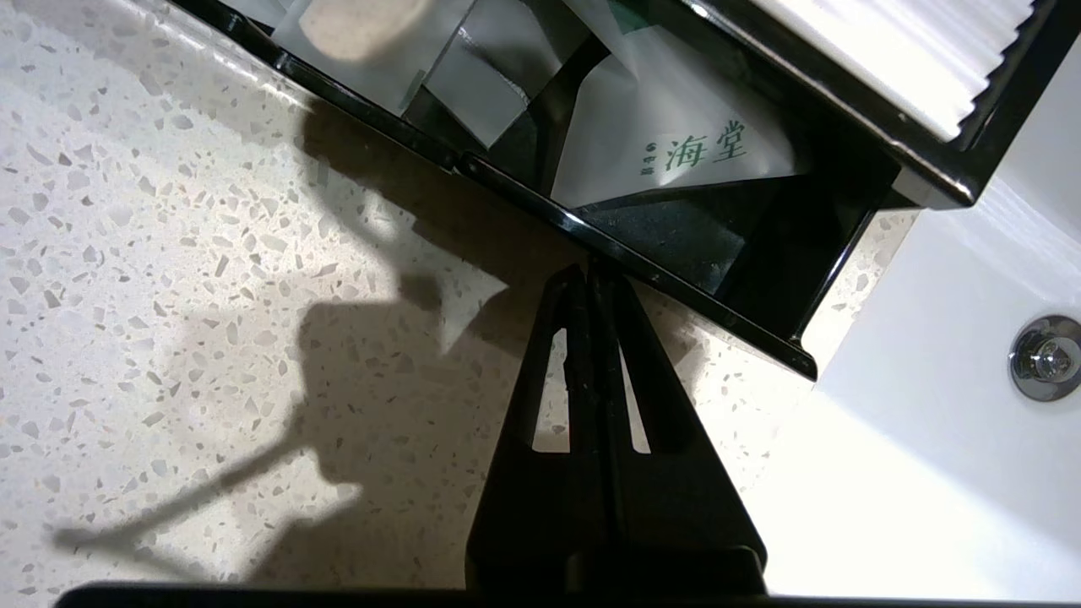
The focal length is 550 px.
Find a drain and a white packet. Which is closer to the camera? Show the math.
Drain: pixel (1045, 353), depth ≈ 34.6 cm
White packet: pixel (665, 146), depth ≈ 11.8 cm
Comparison: 11.8 < 34.6
Answer: white packet
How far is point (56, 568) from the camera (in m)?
0.157
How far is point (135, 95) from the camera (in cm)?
14.7
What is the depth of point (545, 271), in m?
0.165
